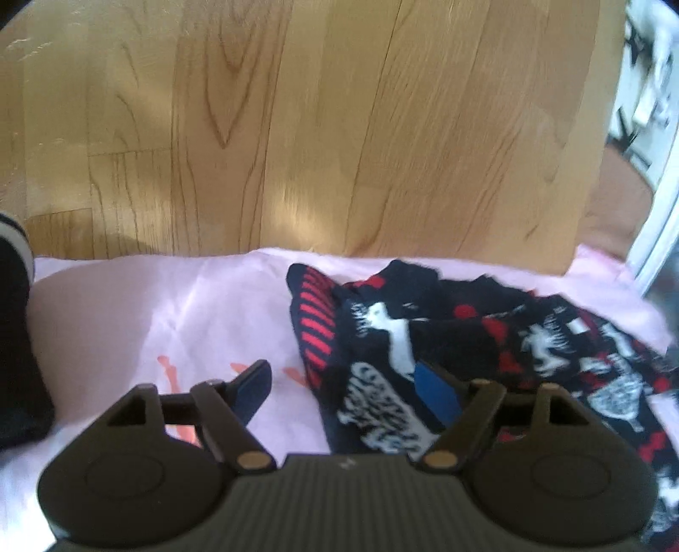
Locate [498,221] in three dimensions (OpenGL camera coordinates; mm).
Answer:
(192, 77, -356)

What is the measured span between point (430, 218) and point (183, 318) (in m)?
0.264

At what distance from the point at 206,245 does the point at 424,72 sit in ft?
0.867

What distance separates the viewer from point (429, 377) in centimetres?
12.1

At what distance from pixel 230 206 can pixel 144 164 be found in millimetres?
94

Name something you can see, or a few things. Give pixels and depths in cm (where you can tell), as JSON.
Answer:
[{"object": "small dark knitted garment", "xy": [446, 340], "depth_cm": 19.7}, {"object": "pink sheet", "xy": [149, 323], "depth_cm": 18.5}, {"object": "white sole", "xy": [20, 242]}]

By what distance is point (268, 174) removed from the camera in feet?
0.883

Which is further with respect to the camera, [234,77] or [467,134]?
[467,134]

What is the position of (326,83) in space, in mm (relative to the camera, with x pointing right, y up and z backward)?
(-14, 169, -231)

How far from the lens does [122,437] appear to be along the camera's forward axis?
5.4cm

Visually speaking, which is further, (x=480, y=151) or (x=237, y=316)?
(x=480, y=151)

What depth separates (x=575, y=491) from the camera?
0.124 ft

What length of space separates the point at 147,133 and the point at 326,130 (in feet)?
0.531

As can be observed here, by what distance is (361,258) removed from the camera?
12.50 inches

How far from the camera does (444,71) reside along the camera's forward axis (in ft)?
0.784

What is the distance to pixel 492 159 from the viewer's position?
0.997ft

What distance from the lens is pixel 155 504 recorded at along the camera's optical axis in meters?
0.039

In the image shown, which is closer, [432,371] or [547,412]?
[547,412]
